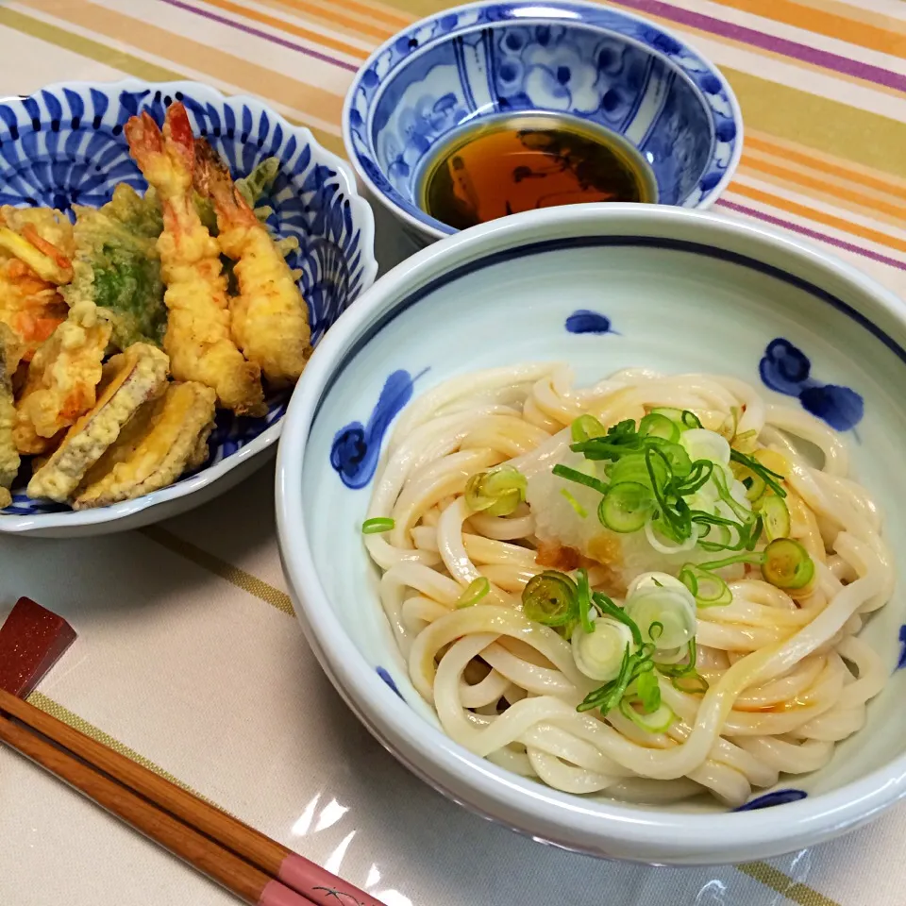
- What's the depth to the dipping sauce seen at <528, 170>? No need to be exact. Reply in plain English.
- In camera coordinates, the dipping sauce seen at <528, 170> has a depth of 0.52 m.
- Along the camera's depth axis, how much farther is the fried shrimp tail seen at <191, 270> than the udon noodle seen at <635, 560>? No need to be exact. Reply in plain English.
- Along the depth axis, the fried shrimp tail seen at <191, 270> lies beyond the udon noodle seen at <635, 560> by 0.09 m.
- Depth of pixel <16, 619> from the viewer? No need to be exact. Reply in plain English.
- Pixel <16, 619> has a depth from the camera of 0.39 m.
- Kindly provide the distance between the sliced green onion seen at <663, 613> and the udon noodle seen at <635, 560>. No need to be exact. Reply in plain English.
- The segment joining the sliced green onion seen at <663, 613> and the udon noodle seen at <635, 560> has a length of 0.02 m.
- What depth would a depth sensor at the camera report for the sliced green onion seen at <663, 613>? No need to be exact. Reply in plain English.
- The sliced green onion seen at <663, 613> sits 0.33 m from the camera.
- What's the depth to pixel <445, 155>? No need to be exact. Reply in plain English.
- The estimated depth of pixel <445, 155> from the camera is 0.52 m.
